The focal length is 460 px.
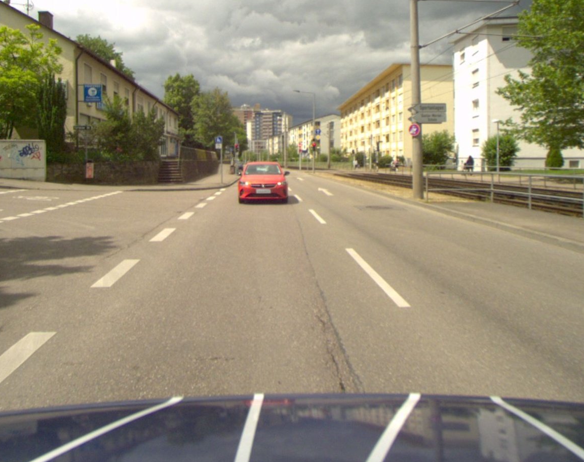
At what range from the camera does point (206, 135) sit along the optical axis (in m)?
62.2

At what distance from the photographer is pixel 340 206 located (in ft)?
52.5

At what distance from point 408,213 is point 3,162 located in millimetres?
16343

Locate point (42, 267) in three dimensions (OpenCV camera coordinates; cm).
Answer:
(-396, 56, 718)

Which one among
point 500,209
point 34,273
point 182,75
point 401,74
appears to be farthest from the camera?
point 182,75

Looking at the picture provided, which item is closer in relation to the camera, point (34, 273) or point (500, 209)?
point (34, 273)

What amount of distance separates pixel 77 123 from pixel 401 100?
51097 mm

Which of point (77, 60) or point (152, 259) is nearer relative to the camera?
point (152, 259)

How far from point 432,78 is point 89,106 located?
49.4 m

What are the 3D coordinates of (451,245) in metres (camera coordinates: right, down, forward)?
(2.88, 0.21, 8.85)

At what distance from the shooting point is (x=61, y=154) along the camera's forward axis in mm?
20043

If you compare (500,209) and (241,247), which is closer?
(241,247)

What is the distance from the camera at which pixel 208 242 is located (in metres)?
9.17

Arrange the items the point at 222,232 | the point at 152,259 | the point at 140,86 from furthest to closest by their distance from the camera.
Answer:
1. the point at 140,86
2. the point at 222,232
3. the point at 152,259

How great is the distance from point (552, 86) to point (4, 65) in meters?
28.3

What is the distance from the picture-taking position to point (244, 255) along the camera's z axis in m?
7.96

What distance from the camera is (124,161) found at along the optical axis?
22628 millimetres

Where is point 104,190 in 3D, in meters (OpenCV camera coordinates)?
(-8.11, -1.72, 19.16)

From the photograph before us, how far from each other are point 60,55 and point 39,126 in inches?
207

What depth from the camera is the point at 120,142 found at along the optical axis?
22.6m

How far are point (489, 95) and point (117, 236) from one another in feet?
118

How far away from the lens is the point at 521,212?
44.0 ft

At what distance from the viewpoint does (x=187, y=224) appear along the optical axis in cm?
1150
